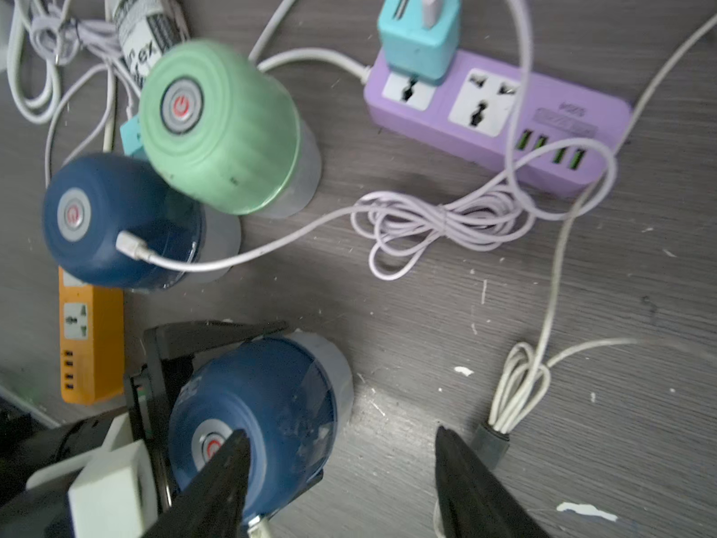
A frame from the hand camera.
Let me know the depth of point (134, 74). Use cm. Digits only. 27.1
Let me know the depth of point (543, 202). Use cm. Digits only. 21.3
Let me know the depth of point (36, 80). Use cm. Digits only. 34.7
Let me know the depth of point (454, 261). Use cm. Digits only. 23.0
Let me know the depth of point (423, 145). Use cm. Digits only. 23.6
